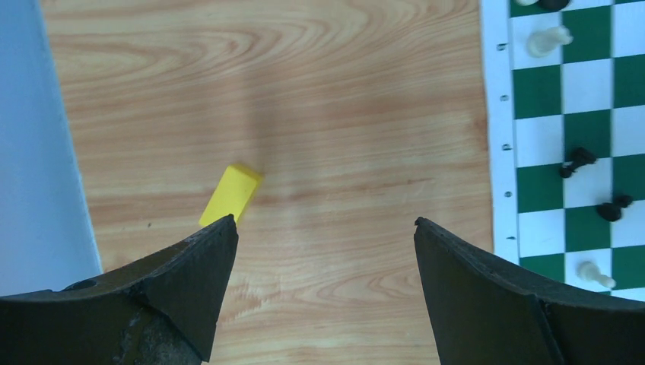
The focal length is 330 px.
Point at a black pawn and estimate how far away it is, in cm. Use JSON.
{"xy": [583, 157], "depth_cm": 24.2}
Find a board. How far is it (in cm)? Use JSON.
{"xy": [565, 98], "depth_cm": 24.6}
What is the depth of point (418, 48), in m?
0.243
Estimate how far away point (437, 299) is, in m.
0.118
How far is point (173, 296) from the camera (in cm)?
8.7
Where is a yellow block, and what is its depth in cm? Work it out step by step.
Pixel: (238, 185)
Edges: (214, 191), (245, 208)
Apparent size = √((245 − 214)² + (208 − 191)²) = 35 px
Physical size ≈ 2.5 cm
Depth = focal length × physical size ÷ apparent size = 330 × 2.5 ÷ 35 = 23.6 cm
